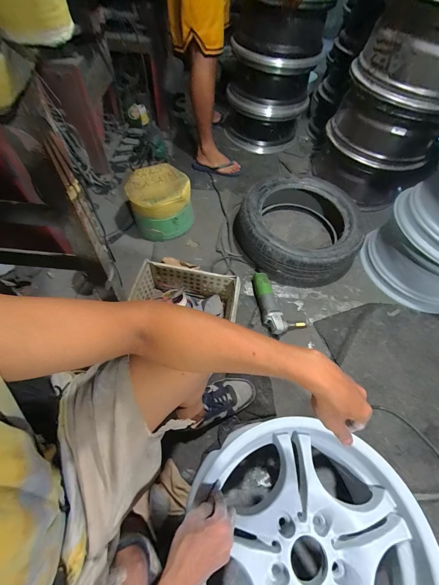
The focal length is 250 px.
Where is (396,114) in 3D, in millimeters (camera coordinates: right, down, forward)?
(675, -679, 963)

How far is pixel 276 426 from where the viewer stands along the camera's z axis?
1.746ft

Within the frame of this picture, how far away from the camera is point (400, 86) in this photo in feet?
2.91

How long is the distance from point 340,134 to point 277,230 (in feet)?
1.68

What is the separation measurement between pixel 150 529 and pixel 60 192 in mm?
770

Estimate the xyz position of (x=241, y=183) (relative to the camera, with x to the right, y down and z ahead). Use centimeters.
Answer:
(11.8, -57.2, 132.5)

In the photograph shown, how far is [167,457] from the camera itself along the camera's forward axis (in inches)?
26.83

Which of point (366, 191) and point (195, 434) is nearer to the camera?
point (195, 434)

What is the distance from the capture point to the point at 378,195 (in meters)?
1.23

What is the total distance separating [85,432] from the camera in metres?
0.38

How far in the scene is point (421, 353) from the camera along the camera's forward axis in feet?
2.93

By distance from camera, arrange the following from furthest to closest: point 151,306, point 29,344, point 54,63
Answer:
point 54,63 → point 151,306 → point 29,344

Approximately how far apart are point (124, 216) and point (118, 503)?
1070 mm

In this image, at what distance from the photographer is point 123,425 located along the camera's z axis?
0.37m

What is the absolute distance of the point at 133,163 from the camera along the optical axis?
4.554 ft

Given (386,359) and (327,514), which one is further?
(386,359)

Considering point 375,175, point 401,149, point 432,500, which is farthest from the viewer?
point 375,175

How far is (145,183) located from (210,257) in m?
0.39

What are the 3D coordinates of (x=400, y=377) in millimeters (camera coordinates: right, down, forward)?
(604, 284, 844)

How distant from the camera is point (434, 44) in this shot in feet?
2.67

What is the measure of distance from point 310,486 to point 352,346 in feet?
1.67

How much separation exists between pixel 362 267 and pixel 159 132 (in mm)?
1388

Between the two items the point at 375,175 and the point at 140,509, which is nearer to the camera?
the point at 140,509
